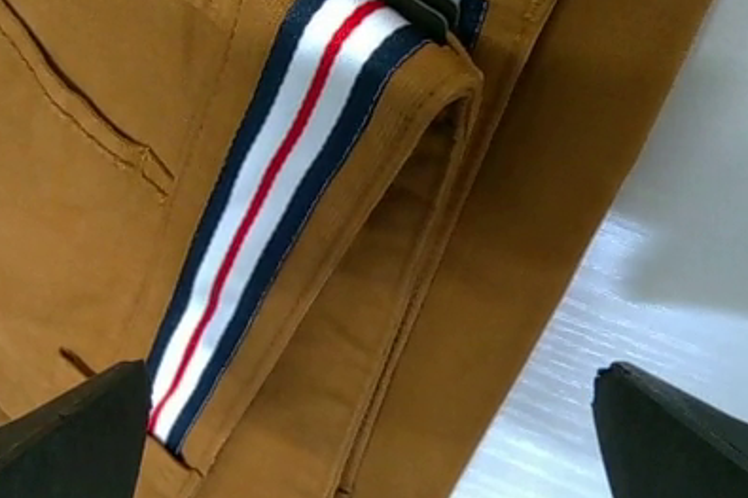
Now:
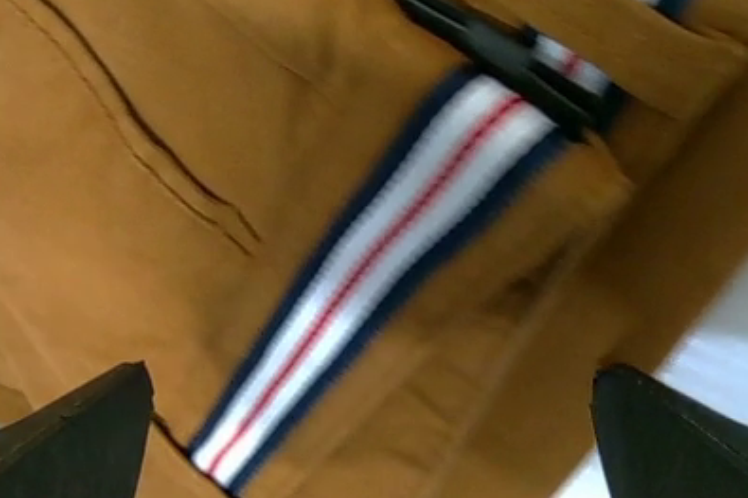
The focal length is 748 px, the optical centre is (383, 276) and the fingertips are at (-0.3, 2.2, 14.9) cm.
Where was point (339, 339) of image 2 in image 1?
[252, 267]
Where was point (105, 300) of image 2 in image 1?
[42, 260]
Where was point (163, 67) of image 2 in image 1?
[72, 12]
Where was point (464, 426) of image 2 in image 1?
[382, 358]
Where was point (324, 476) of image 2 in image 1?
[256, 419]
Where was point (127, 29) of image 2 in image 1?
out of view
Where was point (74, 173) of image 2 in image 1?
[3, 129]
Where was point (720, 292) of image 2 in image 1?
[604, 223]
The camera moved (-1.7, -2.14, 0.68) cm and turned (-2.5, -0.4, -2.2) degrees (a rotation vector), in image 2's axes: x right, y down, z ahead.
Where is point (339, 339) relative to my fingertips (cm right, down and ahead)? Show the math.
In image 1: (252, 267)
Lens distortion: small
Corrected for the turn = (252, 267) rotated by (2.5, 0.4, 2.2) degrees = (258, 229)
Parallax in y = 229 - 339 = -110 px
Pixels from centre = 229 - 276 = -47 px
Depth = (focal length · move down - pixels from centre · move ahead) / parallax = (748 · (-2.14) - (-47) · 0.68) / (-110) = (-1600.72 - (-31.96)) / (-110) = -1568.76 / (-110) = 14.3 cm
Right of the camera = (x - centre x) · depth / focal length = (339 - 383) · 14.3 / 748 = -0.8 cm
Down from the camera = (y - centre y) · depth / focal length = (339 - 276) · 14.3 / 748 = 1.2 cm
From the fingertips = (right, down, depth) - fingertips = (-0.8, 1.2, 14.3) - (-0.3, 2.2, 14.9) = (-0.5, -1.0, -0.6) cm
Between the fingers? maybe
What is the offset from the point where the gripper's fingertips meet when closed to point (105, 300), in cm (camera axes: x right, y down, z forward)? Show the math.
In image 1: (42, 260)
Lens distortion: small
Corrected for the turn = (42, 260) rotated by (2.5, 0.4, 2.2) degrees = (49, 214)
Parallax in y = 214 - 300 = -86 px
Pixels from centre = 214 - 276 = -62 px
Depth = (focal length · move down - pixels from centre · move ahead) / parallax = (748 · (-2.14) - (-62) · 0.68) / (-86) = (-1600.72 - (-42.16)) / (-86) = -1558.56 / (-86) = 18.1 cm
Right of the camera = (x - centre x) · depth / focal length = (105 - 383) · 18.1 / 748 = -6.7 cm
Down from the camera = (y - centre y) · depth / focal length = (300 - 276) · 18.1 / 748 = 0.6 cm
From the fingertips = (right, down, depth) - fingertips = (-6.7, 0.6, 18.1) - (-0.3, 2.2, 14.9) = (-6.4, -1.6, 3.2) cm
Between the fingers? no
